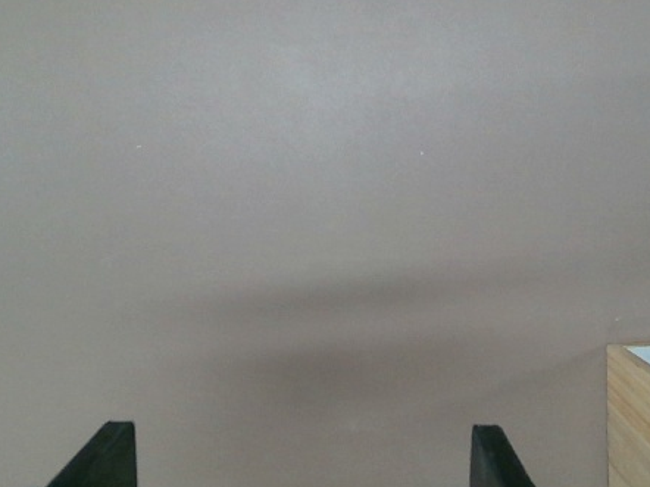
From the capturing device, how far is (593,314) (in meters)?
0.560

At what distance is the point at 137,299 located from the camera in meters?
0.575

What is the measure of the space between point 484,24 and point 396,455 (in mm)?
435

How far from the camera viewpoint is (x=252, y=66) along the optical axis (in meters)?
0.534

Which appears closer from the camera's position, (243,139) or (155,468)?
(243,139)

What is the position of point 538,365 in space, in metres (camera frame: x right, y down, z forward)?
(0.215, 0.122, 0.570)

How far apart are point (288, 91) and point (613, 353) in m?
0.406

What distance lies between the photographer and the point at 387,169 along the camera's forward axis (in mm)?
546

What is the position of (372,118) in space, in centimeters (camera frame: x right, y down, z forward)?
(4.6, -11.9, 53.9)

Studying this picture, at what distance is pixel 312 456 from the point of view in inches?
23.40

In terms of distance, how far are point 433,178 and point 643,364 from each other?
0.254m

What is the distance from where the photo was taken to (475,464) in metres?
0.147

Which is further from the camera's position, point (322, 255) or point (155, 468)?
point (155, 468)

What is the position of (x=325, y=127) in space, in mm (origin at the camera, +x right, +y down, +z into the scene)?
(1, -111, 541)

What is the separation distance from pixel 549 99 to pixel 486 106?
0.061 metres

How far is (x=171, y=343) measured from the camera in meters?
0.581

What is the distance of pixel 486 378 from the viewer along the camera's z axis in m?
0.574

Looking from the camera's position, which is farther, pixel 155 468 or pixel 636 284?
pixel 155 468

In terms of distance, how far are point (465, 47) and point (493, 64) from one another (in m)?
0.031

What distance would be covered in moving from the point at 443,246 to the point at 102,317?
1.138 feet

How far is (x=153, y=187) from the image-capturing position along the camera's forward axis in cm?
55.6
